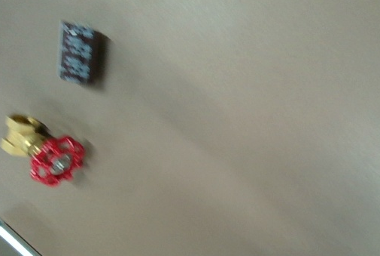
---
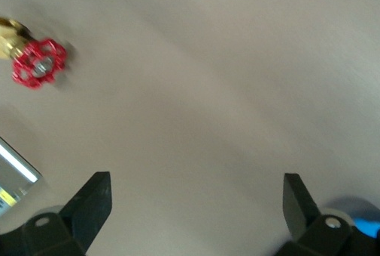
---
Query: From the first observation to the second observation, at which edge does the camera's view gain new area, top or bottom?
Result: Bottom.
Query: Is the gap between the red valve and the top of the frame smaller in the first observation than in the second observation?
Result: No.
